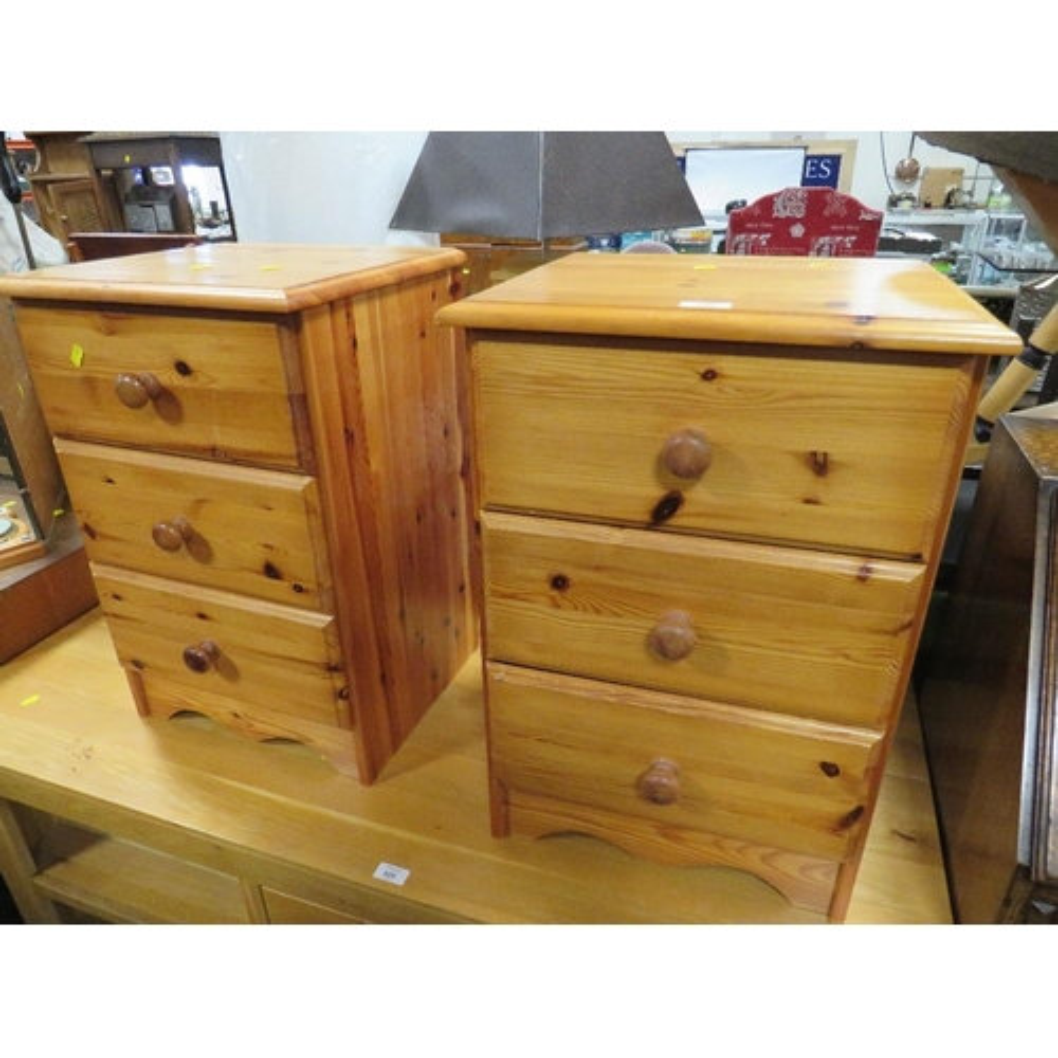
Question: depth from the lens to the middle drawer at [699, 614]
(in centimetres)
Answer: 88.2 cm

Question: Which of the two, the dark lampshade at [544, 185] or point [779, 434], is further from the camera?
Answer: The dark lampshade at [544, 185]

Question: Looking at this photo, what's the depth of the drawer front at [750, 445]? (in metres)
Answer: 0.806 m

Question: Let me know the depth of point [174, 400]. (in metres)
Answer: 1.000 m

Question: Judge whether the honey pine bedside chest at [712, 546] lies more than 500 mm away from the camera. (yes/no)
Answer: Yes

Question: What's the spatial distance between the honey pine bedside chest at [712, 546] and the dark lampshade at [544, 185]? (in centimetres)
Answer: 58.8 cm

